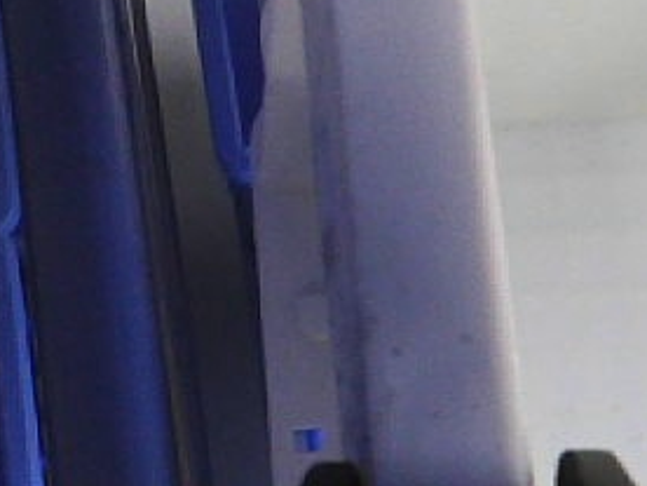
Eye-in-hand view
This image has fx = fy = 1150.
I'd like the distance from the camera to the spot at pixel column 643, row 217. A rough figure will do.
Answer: 33 cm.
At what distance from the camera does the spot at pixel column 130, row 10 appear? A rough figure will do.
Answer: 38 cm.
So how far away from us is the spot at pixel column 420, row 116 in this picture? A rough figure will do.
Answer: 11 cm.
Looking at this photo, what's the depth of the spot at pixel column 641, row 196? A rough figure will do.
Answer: 33 cm.
